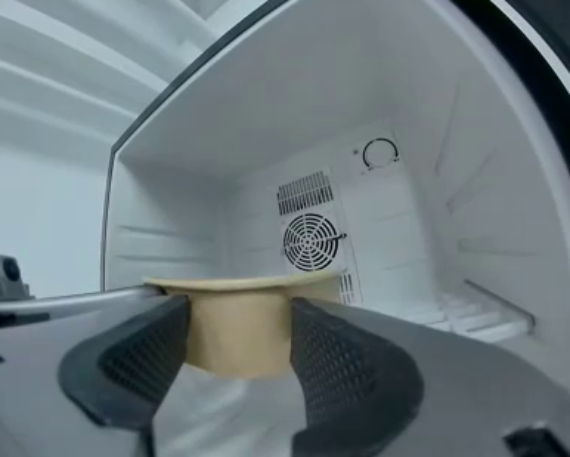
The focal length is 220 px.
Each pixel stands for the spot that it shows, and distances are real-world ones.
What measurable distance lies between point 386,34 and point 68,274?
3.015ft

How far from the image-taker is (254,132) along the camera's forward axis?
10.53 inches

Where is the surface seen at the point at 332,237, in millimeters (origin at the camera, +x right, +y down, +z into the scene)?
(65, 13, 308)

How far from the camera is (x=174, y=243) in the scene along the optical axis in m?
0.32

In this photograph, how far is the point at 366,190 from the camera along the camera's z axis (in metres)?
0.29

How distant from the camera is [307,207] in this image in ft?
1.08

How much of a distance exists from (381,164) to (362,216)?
0.07 m

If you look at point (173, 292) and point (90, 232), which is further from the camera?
point (90, 232)

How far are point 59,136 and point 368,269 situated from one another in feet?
3.37

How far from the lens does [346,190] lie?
305 millimetres

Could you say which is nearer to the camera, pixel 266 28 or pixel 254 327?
pixel 254 327

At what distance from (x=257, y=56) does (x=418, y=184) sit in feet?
0.76

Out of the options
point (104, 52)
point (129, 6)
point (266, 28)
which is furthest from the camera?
point (129, 6)

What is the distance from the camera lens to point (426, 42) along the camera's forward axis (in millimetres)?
101

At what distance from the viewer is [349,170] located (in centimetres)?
30.4

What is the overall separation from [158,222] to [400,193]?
1.104ft

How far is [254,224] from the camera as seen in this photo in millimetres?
373

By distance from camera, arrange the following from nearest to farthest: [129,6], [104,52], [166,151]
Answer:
[166,151] → [104,52] → [129,6]

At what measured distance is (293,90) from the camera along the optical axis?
0.21 metres

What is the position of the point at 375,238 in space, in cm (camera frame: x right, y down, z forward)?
(11.5, 1.5, 28.3)

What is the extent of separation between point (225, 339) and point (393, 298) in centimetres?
22.8

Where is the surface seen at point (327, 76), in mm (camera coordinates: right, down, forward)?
(48, -152, 197)

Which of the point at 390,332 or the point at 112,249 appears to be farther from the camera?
the point at 112,249
